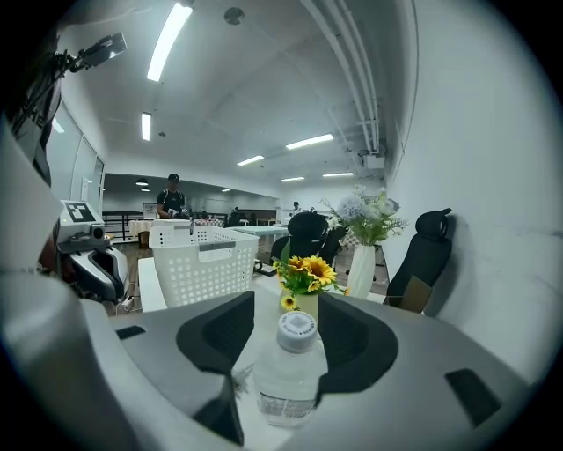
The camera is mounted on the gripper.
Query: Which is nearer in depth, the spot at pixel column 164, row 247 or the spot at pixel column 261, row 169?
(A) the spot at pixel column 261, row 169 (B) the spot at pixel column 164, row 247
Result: (B)
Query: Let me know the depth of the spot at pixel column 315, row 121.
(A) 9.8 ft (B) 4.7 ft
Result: (A)
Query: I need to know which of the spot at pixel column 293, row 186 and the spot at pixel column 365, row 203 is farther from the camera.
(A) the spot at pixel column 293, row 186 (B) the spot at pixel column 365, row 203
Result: (A)
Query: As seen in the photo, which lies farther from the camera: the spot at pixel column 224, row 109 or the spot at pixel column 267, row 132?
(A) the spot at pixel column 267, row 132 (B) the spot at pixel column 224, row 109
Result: (A)
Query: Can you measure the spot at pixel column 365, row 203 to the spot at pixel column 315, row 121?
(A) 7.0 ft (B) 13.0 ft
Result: (B)
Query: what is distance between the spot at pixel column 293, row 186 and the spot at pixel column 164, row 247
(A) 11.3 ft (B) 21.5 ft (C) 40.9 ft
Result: (B)
